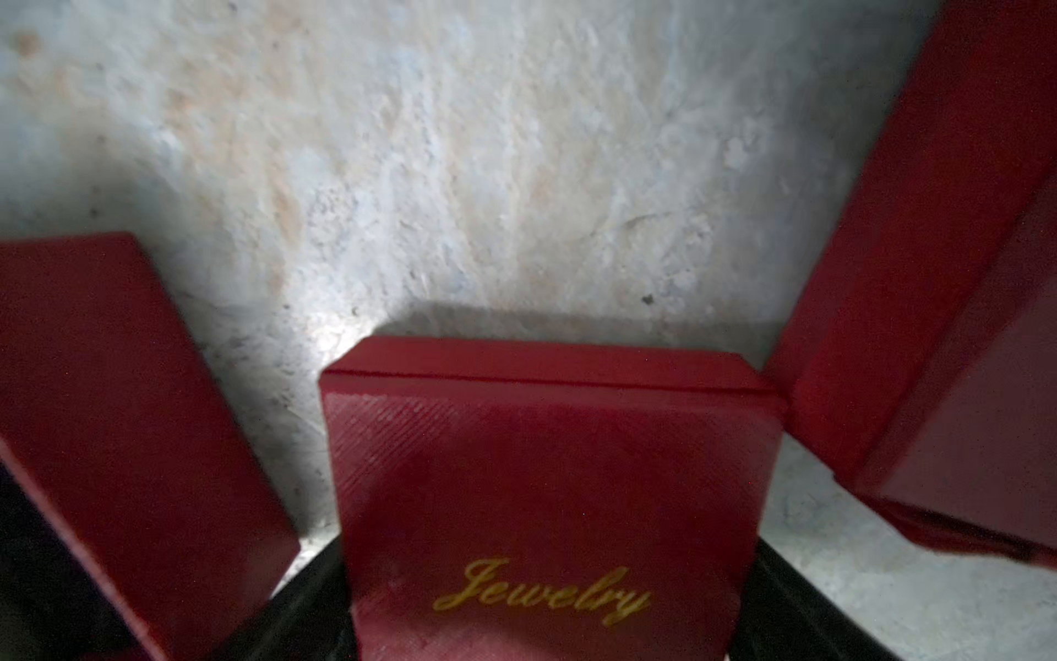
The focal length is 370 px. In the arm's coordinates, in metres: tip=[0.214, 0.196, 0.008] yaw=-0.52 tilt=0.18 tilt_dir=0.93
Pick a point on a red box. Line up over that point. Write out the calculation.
Red box: at (614, 552)
Going straight down, the gripper lands at: (540, 525)
Error right in the picture ≈ 0.015 m
Error up in the picture ≈ 0.013 m (as if seen from straight overhead; perspective puts the point's pixel below the landing spot)
Picture right, in the arm's axes = (cos(yaw), sin(yaw)) = (cos(-0.52), sin(-0.52)) = (0.868, -0.497)
Picture up, in the arm's axes = (-sin(yaw), cos(yaw)) = (0.497, 0.868)
Move = error right · picture right + error up · picture up = 0.015 · (0.868, -0.497) + 0.013 · (0.497, 0.868) = (0.019, 0.004) m
Target = tip + move = (0.214, 0.196) + (0.019, 0.004) = (0.233, 0.200) m
Length of the move = √(0.019² + 0.004²) = 0.019 m
Already lined up (within 0.02 m)? 0.019 < 0.02, so yes
